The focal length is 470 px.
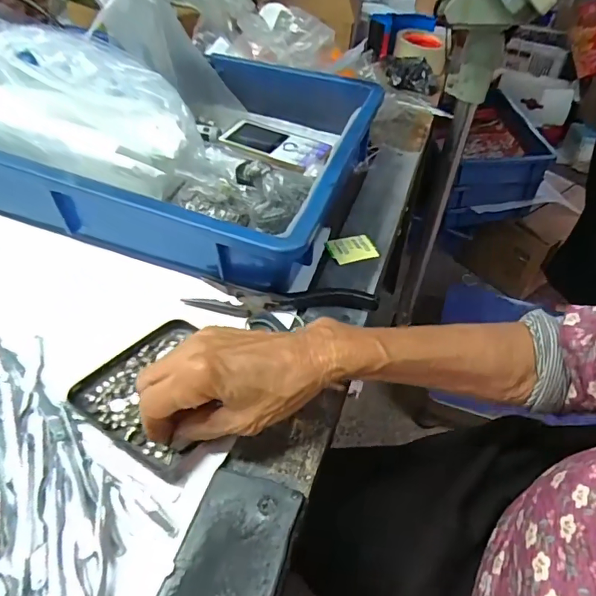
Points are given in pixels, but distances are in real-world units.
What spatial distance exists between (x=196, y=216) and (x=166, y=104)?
0.478 ft

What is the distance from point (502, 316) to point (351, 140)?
1.404m

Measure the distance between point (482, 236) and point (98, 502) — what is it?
1327 millimetres

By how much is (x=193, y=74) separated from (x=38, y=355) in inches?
14.12

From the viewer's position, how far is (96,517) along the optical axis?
27.5 centimetres

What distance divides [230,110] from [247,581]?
0.533 m

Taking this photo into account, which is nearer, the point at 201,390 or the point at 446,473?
the point at 201,390

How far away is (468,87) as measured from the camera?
0.739m

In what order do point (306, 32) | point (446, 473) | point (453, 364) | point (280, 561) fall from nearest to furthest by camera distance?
point (280, 561) < point (453, 364) < point (446, 473) < point (306, 32)

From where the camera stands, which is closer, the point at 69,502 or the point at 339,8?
the point at 69,502

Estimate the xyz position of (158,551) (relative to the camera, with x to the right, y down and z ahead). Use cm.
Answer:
(-7.2, 13.6, 25.9)

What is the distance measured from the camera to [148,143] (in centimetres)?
45.8

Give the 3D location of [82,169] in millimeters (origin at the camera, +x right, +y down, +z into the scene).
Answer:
(-184, -112, 446)

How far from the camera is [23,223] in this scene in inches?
19.01

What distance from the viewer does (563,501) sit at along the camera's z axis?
252 millimetres

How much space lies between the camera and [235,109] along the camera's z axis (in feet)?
2.000

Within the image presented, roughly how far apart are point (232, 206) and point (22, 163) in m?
0.165

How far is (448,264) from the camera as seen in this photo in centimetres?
144.9

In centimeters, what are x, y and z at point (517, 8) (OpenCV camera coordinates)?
(27.5, -35.7, 55.7)

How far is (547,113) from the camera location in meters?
2.299

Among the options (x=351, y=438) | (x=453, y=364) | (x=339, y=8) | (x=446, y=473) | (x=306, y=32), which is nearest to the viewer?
(x=453, y=364)

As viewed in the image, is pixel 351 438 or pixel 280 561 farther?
pixel 351 438

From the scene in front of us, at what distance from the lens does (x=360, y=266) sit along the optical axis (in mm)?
450
